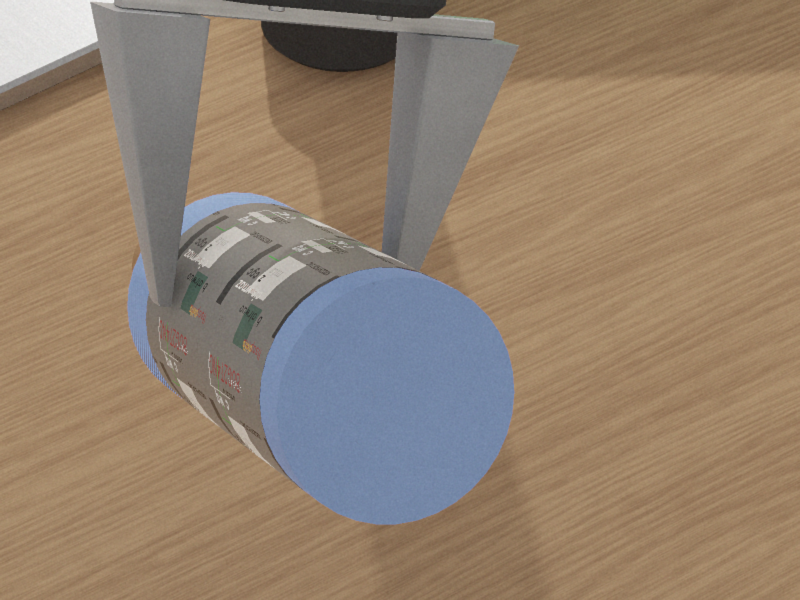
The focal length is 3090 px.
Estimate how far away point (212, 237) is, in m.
0.936
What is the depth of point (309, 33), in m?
1.260
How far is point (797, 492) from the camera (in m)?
1.086
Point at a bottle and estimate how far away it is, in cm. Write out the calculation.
Position in the image: (328, 359)
Edge pixels: (250, 450), (382, 253)
Apparent size = √((382 − 250)² + (450 − 253)²) = 237 px
Actual size ≈ 6.7 cm
Distance = focal length × actual size ÷ apparent size = 3090 × 6.7 ÷ 237 = 87.4 cm
